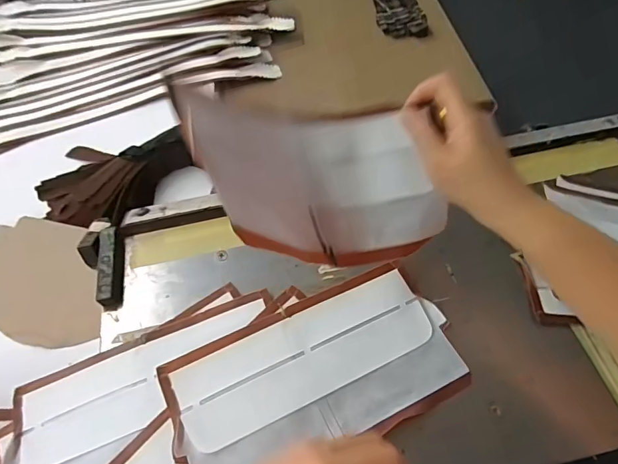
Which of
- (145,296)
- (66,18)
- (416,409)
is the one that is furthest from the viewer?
(66,18)

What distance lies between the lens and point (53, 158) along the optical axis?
27.06 inches

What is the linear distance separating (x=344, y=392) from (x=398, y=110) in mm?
227

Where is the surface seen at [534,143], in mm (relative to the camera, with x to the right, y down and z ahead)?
(248, -97, 479)

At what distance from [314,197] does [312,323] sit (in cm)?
11.5

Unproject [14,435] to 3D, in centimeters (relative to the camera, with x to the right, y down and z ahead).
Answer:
(-24.1, 16.6, 34.7)

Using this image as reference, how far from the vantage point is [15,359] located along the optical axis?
50.8 cm

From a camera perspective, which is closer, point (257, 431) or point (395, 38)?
point (257, 431)

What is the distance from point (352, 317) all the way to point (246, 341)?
3.67 inches

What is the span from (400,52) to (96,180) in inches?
22.62

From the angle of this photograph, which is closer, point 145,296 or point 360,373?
point 360,373

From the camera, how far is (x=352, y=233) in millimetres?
334

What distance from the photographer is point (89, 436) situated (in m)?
0.337

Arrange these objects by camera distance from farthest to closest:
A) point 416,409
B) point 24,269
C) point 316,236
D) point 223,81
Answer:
point 223,81
point 24,269
point 416,409
point 316,236

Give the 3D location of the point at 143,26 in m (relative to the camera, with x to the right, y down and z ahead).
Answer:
(-0.342, -0.424, 0.895)

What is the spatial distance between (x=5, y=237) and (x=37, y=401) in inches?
13.80

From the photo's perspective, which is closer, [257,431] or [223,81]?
[257,431]

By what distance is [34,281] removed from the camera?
22.31 inches

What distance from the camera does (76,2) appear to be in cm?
95.3

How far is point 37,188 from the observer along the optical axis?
654 millimetres

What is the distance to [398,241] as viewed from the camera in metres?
0.339

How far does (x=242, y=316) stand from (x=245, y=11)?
0.717m

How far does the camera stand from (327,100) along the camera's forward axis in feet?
2.587
